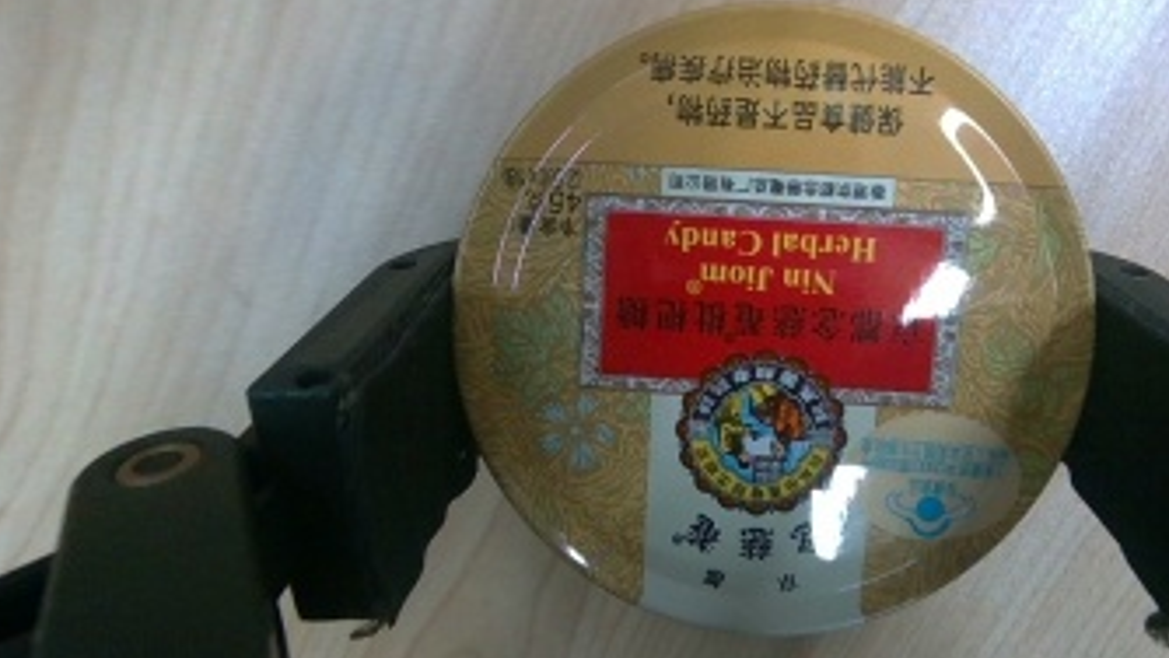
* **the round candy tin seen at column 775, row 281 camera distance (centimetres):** 8.1
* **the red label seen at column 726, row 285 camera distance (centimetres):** 8.1
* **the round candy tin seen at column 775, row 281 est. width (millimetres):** 69
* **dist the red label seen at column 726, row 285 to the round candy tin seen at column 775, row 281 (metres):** 0.005
